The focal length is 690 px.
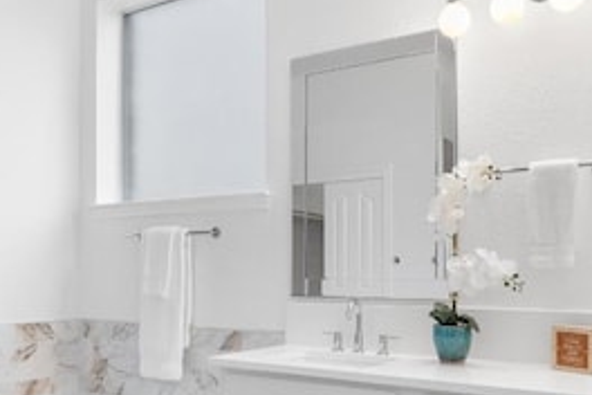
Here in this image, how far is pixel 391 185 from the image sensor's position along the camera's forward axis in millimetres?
2694

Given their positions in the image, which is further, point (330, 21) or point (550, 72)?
point (330, 21)

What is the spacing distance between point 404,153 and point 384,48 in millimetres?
420

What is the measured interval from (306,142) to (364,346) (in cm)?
89

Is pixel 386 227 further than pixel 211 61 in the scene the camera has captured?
No

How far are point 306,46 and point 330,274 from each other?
38.3 inches

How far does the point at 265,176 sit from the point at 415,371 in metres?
1.28

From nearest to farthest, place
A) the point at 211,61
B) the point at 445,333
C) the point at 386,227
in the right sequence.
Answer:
the point at 445,333 → the point at 386,227 → the point at 211,61

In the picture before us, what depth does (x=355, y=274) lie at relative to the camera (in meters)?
2.74

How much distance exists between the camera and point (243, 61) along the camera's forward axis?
337 cm

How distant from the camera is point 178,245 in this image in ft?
10.4

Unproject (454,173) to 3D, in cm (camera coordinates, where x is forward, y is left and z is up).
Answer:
(242, -55, 7)

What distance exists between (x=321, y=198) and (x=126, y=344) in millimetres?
1383

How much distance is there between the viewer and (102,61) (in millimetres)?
3791

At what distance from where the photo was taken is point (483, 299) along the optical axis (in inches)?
95.5

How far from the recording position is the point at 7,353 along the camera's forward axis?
3340 mm

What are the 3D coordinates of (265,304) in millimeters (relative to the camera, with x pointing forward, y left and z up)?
(3001, 135, -477)

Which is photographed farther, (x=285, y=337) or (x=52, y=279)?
(x=52, y=279)

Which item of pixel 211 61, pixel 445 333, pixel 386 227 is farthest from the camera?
pixel 211 61

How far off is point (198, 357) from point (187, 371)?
10 centimetres

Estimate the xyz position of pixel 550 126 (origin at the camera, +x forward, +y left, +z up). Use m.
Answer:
(2.38, -0.86, 0.23)

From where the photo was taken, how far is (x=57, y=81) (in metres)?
3.74

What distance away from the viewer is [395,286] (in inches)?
104
